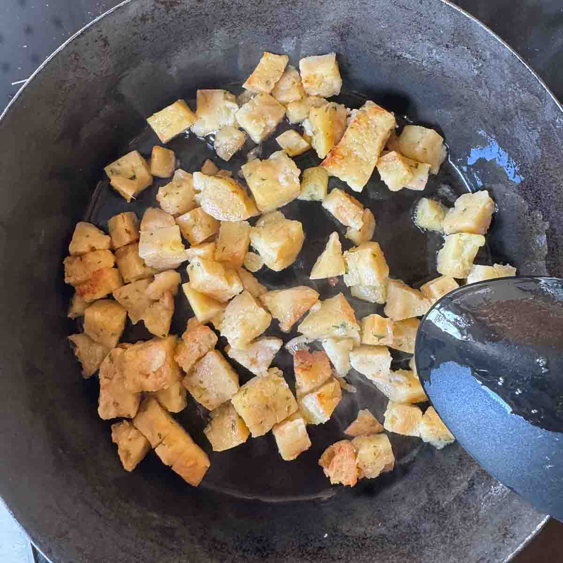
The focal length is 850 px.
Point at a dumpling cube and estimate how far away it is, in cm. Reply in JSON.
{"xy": [470, 214], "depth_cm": 39.9}
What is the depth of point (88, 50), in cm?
36.8
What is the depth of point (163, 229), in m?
0.391
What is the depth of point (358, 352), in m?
0.395
